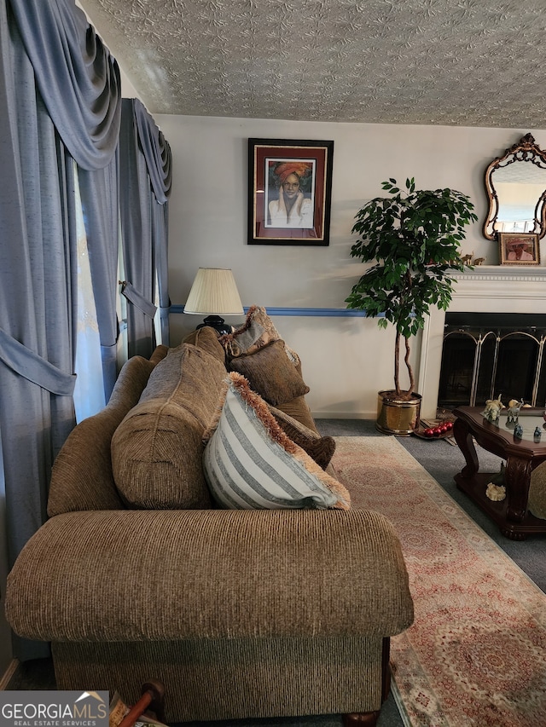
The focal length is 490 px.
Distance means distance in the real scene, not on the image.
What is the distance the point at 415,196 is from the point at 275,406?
1.76m

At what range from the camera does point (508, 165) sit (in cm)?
377

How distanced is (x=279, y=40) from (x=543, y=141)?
99.7 inches

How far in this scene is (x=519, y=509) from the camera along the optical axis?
2.29 m

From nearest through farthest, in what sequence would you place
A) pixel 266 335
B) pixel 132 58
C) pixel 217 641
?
pixel 217 641 → pixel 132 58 → pixel 266 335

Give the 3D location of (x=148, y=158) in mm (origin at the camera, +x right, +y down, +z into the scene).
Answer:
(-695, -1151, 2725)

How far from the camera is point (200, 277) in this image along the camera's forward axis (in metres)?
3.32

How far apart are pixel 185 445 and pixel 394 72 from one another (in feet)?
8.02

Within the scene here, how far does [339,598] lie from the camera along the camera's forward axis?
3.24ft

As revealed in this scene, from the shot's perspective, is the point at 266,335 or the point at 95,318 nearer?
the point at 95,318

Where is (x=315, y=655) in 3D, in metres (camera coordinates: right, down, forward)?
(0.10, 0.70, 1.17)

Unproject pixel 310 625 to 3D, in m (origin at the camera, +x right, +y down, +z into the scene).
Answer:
(0.08, 0.53, 0.99)

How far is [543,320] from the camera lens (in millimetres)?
3943

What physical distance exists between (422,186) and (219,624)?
363 centimetres

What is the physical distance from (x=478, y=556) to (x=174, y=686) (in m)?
1.50

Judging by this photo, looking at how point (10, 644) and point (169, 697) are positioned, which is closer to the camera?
point (169, 697)

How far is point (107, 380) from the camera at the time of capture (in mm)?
2131

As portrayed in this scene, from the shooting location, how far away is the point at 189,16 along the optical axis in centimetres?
209

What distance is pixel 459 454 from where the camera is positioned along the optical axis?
3.35 metres

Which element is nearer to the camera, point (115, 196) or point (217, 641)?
point (217, 641)

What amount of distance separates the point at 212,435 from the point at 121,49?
2.17 meters

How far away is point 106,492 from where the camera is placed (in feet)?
4.14

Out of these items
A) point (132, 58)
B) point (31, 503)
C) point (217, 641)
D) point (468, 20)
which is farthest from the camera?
point (132, 58)
